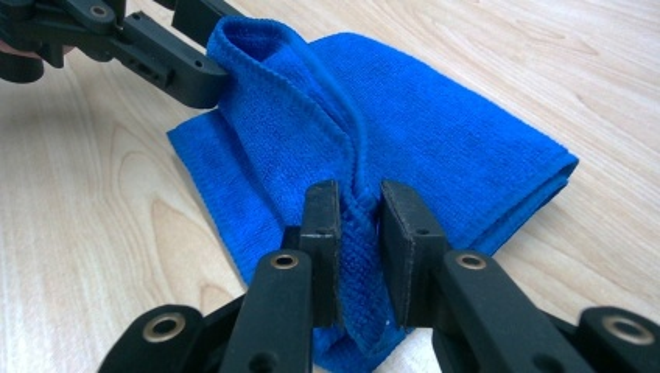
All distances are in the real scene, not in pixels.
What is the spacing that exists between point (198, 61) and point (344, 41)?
100mm

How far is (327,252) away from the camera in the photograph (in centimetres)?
7.2

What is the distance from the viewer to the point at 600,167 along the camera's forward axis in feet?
0.553

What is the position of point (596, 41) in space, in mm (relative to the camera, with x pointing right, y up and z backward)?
(187, 101, -235)

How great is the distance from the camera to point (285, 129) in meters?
0.117

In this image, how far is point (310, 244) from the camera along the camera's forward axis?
72mm

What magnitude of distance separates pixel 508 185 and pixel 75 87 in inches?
10.77

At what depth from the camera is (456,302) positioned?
59 mm

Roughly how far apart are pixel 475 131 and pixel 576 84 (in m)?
0.111

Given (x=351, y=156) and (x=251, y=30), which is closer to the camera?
(x=351, y=156)

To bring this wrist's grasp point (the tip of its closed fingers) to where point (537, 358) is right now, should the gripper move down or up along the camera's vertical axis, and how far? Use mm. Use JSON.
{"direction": "down", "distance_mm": 17}

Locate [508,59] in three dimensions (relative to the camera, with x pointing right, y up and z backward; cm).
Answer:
(12.0, 8.5, -22.6)

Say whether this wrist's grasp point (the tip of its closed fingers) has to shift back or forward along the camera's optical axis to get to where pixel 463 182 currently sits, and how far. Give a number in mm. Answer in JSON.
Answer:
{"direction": "forward", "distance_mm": 28}

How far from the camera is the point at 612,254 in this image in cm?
14.0

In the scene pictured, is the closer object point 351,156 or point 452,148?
point 351,156

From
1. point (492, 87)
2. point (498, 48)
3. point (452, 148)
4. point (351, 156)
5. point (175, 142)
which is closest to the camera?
point (351, 156)

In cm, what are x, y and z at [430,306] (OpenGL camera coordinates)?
(2.2, -2.6, -7.3)

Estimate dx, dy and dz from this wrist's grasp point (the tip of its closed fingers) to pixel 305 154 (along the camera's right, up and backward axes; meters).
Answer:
(-0.017, 0.017, 0.000)

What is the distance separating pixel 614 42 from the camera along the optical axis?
9.16 inches

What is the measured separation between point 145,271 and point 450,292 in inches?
5.25

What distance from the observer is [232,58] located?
12.5cm

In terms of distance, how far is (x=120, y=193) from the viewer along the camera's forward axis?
0.173m

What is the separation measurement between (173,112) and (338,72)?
10.6 cm

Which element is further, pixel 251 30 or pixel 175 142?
pixel 175 142

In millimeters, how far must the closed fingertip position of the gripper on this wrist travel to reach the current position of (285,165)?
28

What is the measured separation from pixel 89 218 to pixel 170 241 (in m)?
0.047

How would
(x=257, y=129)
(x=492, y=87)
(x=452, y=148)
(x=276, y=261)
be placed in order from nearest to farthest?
(x=276, y=261), (x=257, y=129), (x=452, y=148), (x=492, y=87)
